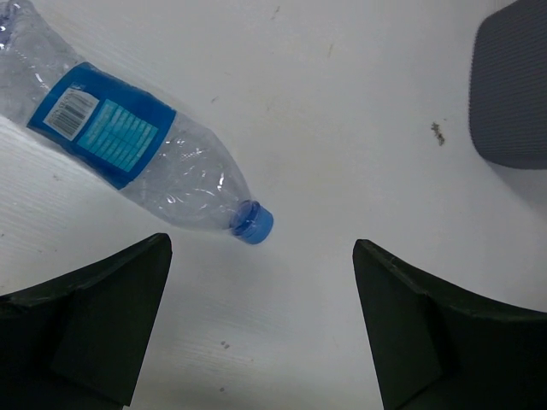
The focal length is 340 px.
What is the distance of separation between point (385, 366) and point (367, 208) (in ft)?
0.864

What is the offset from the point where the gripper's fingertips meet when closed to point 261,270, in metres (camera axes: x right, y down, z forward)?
(-0.005, 0.040, 0.157)

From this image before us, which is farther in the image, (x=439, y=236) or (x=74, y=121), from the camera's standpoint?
(x=439, y=236)

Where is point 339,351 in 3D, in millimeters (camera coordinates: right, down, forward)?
(69, 150, 349)

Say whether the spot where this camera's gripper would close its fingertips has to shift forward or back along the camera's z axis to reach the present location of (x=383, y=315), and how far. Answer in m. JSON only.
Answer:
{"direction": "back", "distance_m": 0.040}

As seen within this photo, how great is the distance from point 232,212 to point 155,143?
0.287ft

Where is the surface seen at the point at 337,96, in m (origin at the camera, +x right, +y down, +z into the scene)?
(0.064, -0.112, 0.336)

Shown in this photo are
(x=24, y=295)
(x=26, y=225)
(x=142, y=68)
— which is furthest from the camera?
(x=142, y=68)

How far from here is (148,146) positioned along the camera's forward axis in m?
0.204

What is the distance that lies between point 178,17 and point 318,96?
141mm

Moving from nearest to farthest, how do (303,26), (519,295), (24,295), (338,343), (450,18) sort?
(24,295), (303,26), (338,343), (450,18), (519,295)

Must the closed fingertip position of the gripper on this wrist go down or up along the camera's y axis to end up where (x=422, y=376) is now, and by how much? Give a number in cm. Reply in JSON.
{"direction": "down", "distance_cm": 2.4}

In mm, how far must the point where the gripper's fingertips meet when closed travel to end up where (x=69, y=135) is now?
126

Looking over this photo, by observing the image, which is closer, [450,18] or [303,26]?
[303,26]

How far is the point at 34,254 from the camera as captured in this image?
230mm

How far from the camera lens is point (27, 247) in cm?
22.8

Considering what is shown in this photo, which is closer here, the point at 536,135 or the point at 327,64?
the point at 327,64

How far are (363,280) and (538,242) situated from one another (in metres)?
0.525

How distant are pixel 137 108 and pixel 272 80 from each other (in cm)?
14.2

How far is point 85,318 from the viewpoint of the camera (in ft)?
0.279

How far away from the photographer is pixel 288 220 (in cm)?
31.7

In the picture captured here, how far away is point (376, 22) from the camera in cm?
35.5

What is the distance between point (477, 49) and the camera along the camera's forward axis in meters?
0.418

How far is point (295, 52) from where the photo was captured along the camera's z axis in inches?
12.33

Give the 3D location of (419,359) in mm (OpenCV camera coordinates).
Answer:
(36, 38, 83)

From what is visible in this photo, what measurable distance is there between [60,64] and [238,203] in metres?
0.148

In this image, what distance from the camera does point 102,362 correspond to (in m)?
0.094
